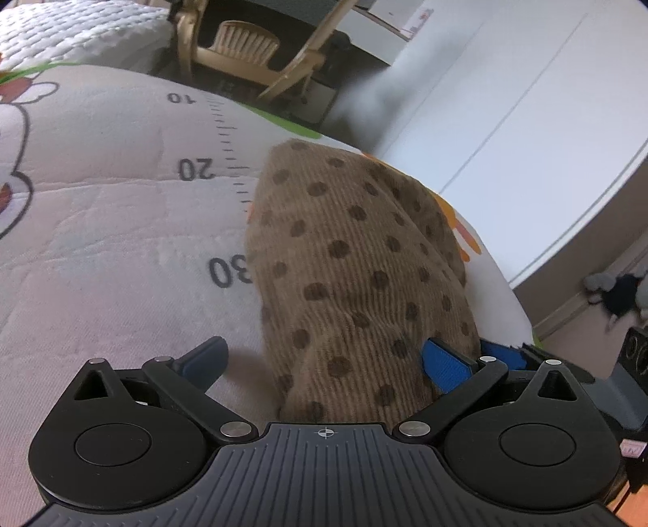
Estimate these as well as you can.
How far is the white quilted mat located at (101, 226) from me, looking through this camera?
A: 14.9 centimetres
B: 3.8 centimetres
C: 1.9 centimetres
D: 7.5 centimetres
A
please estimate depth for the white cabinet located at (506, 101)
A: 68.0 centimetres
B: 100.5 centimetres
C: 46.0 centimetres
A
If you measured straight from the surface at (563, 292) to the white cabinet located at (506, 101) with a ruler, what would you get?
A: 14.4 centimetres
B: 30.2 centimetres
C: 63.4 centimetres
C
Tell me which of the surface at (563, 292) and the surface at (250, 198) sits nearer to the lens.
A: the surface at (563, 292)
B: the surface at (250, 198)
B
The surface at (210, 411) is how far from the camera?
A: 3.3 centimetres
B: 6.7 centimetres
B
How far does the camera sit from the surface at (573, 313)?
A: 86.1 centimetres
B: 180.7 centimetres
A
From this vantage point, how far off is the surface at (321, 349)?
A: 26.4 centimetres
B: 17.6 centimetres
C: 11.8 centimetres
C
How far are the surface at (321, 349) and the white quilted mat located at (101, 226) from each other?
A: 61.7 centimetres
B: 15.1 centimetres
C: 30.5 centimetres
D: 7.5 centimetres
B
